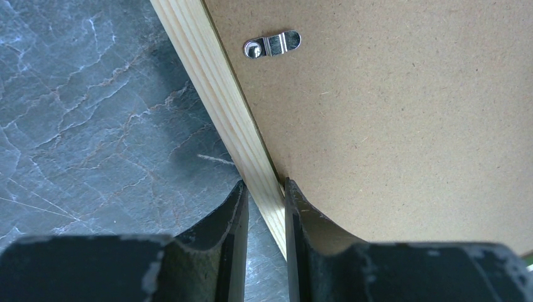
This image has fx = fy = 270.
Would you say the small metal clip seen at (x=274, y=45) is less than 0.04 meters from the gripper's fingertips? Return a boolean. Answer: false
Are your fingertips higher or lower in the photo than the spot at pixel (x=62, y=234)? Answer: higher
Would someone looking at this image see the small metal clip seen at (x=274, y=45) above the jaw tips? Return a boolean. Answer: true
